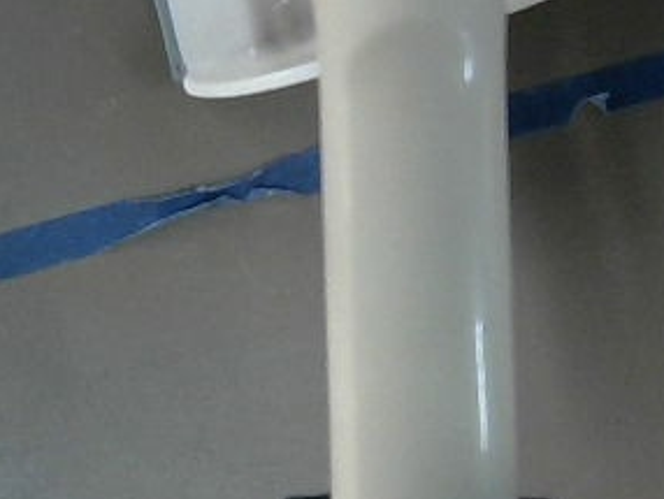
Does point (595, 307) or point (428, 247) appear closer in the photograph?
point (428, 247)

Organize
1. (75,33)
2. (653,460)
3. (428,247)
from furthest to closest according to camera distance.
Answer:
(653,460) → (75,33) → (428,247)

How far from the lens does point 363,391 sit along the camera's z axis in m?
0.128

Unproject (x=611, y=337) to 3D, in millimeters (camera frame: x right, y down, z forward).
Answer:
(63, 20, 244)

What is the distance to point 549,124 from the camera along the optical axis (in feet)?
0.771

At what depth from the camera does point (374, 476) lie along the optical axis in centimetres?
12.9

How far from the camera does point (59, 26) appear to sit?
0.744 feet

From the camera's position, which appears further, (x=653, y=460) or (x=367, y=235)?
(x=653, y=460)

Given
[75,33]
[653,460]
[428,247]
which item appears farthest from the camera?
[653,460]

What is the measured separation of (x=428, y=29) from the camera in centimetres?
12.2

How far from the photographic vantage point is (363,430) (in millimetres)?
129

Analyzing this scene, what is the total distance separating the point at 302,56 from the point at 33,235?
0.071 meters

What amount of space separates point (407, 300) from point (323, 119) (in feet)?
0.079

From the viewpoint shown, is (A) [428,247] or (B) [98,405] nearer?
(A) [428,247]

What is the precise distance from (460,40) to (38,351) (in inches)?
5.83

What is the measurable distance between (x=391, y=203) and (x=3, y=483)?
155 mm

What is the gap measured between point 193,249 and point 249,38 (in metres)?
0.048

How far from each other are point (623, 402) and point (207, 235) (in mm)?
101

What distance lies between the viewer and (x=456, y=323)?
126 mm

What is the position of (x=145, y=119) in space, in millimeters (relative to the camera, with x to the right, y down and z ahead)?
(-40, -28, 231)

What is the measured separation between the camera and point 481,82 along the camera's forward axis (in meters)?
0.125

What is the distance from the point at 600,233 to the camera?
0.240 meters

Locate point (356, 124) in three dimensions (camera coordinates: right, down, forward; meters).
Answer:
(0.003, -0.015, 0.125)
